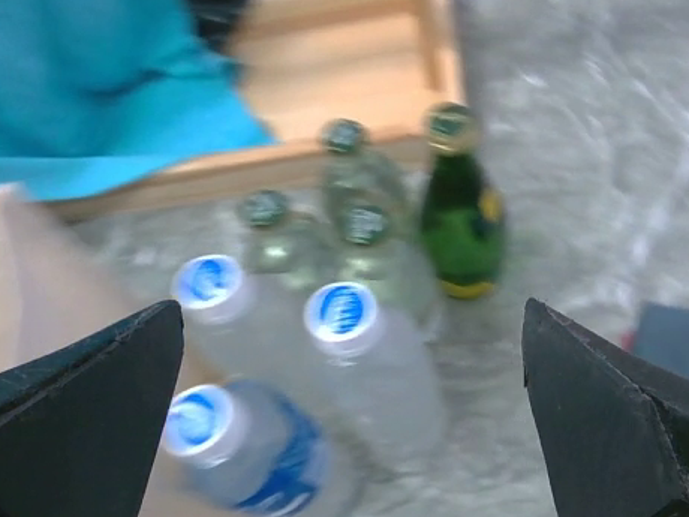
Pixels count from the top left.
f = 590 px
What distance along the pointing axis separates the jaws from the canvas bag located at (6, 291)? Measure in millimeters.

58

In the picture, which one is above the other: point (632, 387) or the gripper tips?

the gripper tips

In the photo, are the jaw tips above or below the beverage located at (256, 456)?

above

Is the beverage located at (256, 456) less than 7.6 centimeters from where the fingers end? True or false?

false

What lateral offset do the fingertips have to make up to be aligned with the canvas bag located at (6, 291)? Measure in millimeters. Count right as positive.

-146

